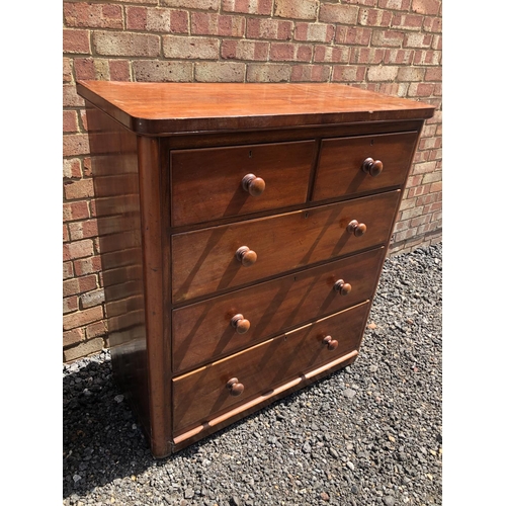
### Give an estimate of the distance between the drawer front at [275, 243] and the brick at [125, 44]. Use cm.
82 cm

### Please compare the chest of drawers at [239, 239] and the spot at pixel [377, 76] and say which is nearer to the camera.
the chest of drawers at [239, 239]

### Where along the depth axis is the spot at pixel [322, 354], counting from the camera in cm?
243 cm

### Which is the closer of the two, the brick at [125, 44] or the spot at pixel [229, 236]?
the spot at pixel [229, 236]

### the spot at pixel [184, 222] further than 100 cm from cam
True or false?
true

